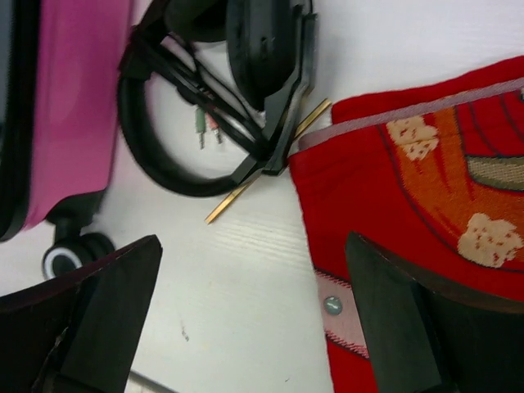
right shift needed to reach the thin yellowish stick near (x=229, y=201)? no
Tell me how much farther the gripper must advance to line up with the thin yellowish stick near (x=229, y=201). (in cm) 10.7
